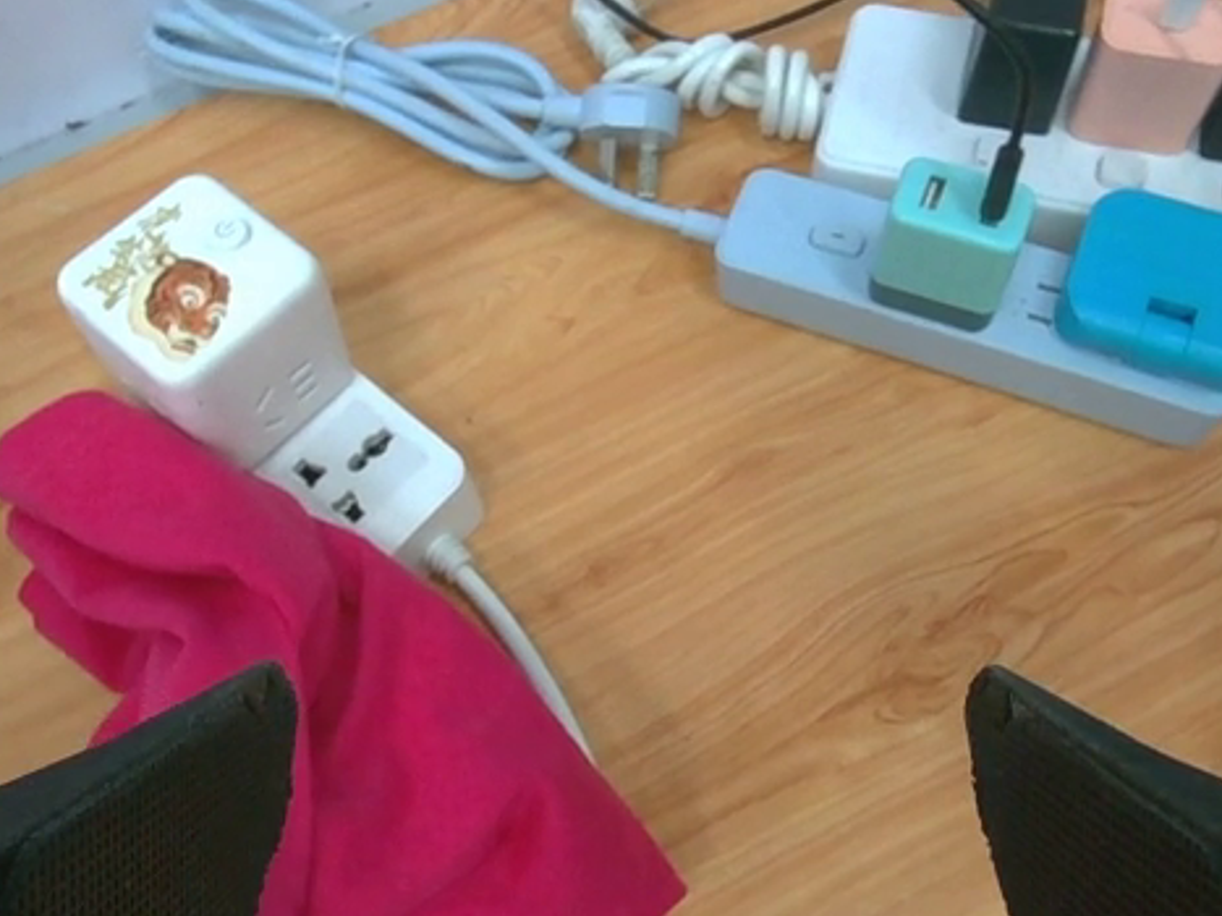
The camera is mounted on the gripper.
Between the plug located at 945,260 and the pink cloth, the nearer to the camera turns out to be the pink cloth.
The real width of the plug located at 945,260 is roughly 4 centimeters.
